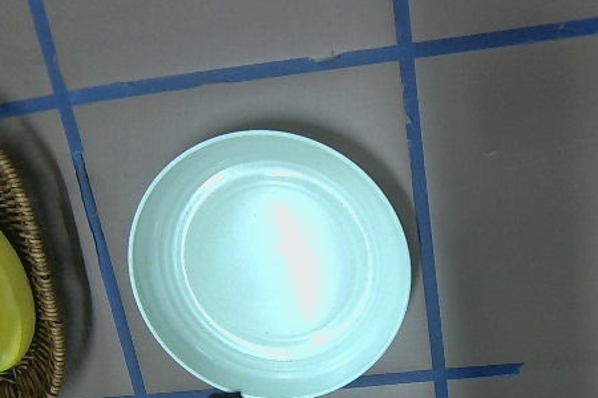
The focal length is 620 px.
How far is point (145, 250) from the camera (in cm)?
43.6
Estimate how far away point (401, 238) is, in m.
0.42
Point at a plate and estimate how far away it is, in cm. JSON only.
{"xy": [270, 259], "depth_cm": 44.5}
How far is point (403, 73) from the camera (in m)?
0.41
